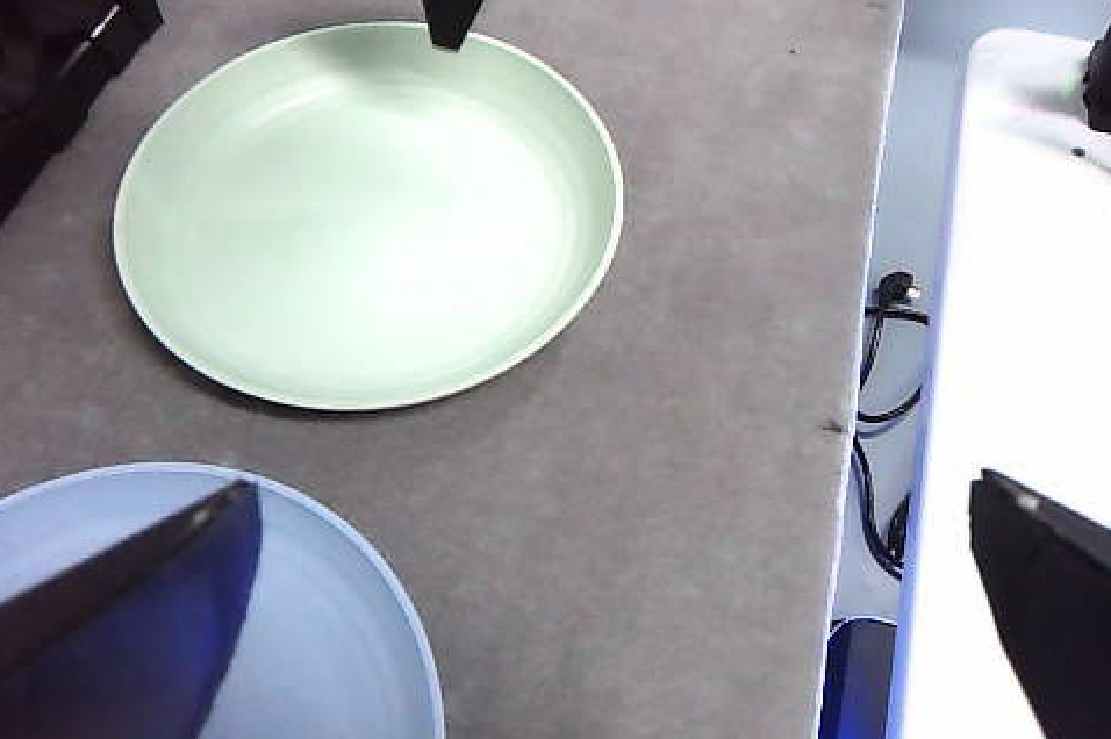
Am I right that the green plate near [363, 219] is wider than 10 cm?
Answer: Yes.
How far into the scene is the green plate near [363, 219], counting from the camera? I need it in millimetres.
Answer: Roughly 447 mm.
